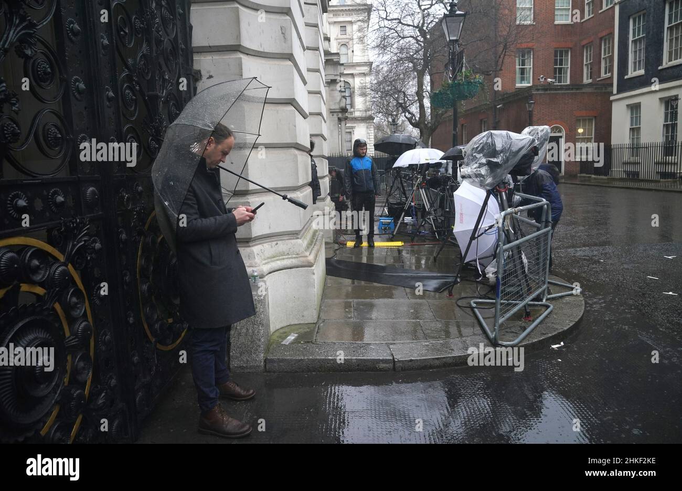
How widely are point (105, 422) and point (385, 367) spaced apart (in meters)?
2.36

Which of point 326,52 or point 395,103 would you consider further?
point 395,103

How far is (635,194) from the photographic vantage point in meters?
20.8

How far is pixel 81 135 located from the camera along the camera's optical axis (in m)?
2.95

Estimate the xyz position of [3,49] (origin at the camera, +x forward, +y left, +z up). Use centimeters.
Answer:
(235, 156, 91)

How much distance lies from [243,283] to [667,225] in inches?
493

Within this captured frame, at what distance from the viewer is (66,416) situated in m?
2.76

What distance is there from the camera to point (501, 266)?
4.80 metres

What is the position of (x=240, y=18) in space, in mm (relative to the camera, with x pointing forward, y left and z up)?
(4594, 908, 2055)

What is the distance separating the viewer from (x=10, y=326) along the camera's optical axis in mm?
2422

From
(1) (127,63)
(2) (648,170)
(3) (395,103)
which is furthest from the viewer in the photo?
(3) (395,103)

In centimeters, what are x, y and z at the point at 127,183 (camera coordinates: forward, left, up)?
(346, 145, 42)

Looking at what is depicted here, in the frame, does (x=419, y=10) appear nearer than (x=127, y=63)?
No

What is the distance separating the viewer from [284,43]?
5.01m

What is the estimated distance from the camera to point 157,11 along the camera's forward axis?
13.1 feet

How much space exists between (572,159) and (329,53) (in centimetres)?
1986

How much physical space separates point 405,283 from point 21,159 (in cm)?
553

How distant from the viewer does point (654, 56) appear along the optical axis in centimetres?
2553

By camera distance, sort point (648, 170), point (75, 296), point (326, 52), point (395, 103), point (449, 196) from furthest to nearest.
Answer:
point (395, 103) > point (648, 170) > point (326, 52) > point (449, 196) > point (75, 296)

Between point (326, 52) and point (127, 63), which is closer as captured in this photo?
point (127, 63)

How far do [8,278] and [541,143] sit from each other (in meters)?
6.44

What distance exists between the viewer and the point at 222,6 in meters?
4.59

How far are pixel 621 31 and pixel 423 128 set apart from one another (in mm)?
11972
